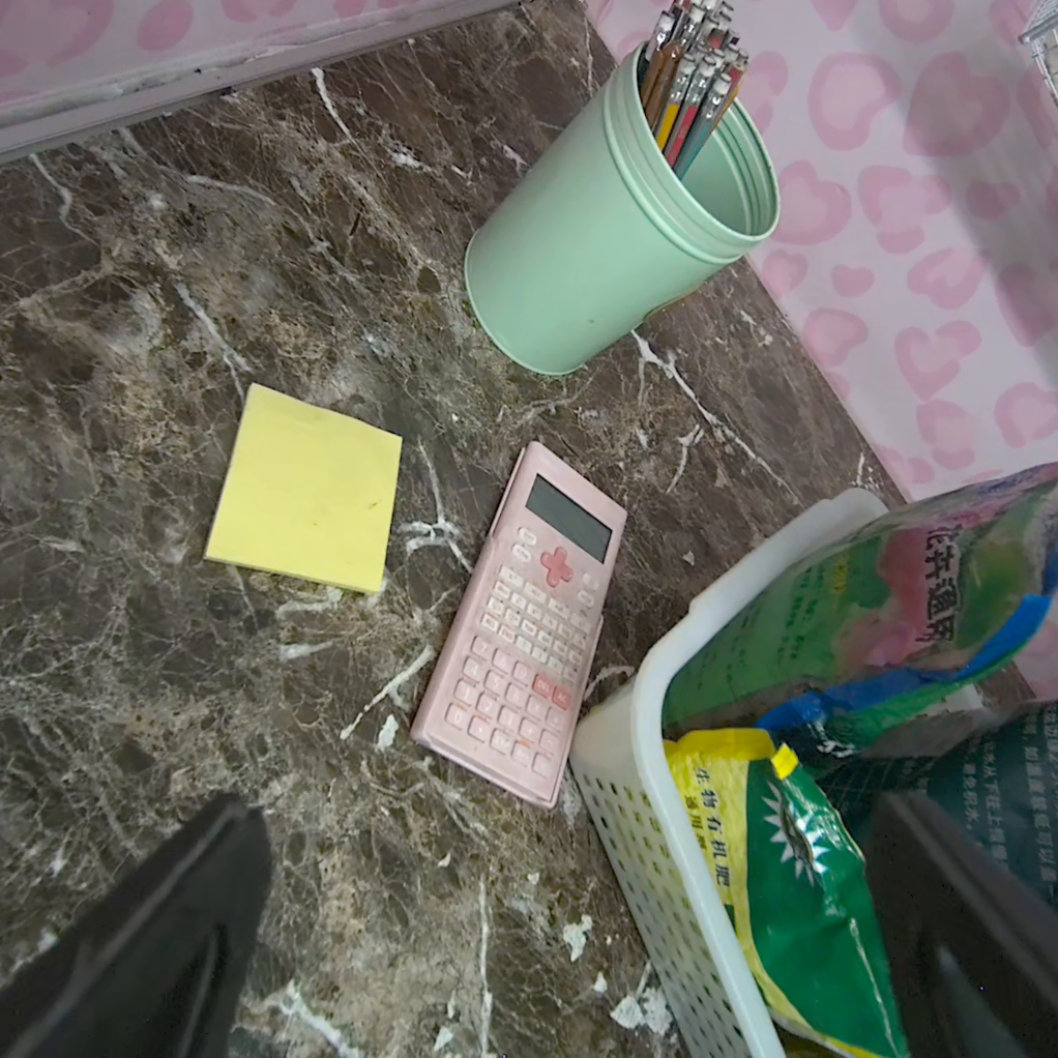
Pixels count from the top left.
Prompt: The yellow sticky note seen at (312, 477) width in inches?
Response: 2.9

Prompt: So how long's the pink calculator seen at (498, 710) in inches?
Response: 6.2

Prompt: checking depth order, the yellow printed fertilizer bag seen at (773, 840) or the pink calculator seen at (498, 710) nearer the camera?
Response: yellow printed fertilizer bag

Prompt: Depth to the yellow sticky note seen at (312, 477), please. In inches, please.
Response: 12.6

